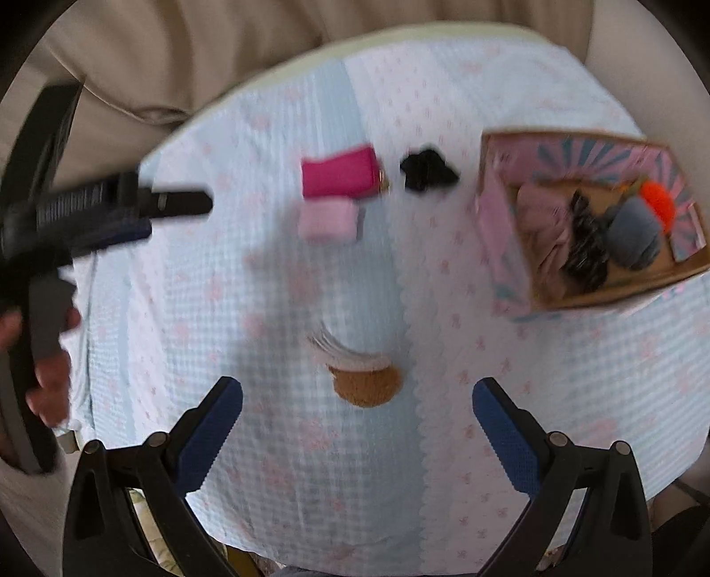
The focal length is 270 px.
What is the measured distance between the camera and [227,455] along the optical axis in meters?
0.33

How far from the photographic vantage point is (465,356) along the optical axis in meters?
0.26

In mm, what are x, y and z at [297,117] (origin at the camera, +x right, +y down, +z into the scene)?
(-104, -332, 399)

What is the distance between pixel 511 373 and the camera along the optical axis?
0.24 meters

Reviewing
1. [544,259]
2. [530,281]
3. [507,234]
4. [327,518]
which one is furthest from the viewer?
[327,518]

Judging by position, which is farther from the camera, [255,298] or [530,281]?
[255,298]

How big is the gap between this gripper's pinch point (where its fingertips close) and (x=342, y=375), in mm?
147

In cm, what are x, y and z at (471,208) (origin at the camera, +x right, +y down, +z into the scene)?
(13.8, -11.2, 28.8)

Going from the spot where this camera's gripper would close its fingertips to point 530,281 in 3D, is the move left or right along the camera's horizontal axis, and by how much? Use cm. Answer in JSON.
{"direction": "right", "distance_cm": 12.9}

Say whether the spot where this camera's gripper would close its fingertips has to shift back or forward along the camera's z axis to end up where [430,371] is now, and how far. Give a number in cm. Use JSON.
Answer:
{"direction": "forward", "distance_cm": 14.1}

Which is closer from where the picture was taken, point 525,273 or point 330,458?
point 525,273

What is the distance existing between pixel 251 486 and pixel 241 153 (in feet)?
1.84

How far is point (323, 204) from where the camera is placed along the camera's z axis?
303mm

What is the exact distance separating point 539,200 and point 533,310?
0.15m

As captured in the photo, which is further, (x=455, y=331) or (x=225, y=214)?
(x=225, y=214)

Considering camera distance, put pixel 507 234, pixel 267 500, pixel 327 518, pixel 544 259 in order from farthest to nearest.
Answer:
pixel 267 500, pixel 327 518, pixel 544 259, pixel 507 234

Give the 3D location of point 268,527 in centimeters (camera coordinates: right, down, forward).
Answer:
(-12.9, 33.3, 28.7)

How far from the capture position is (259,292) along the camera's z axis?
35.4 cm

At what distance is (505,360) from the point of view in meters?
0.24

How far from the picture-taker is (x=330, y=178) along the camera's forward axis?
308mm

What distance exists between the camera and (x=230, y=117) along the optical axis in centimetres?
45.9

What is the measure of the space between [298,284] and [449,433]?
24.9cm

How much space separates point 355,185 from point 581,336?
313mm

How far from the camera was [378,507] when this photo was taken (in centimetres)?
25.4

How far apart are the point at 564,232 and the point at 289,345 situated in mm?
337

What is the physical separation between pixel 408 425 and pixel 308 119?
1.582ft

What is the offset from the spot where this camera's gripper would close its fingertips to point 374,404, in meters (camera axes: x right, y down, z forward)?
(0.018, 0.061, 0.121)
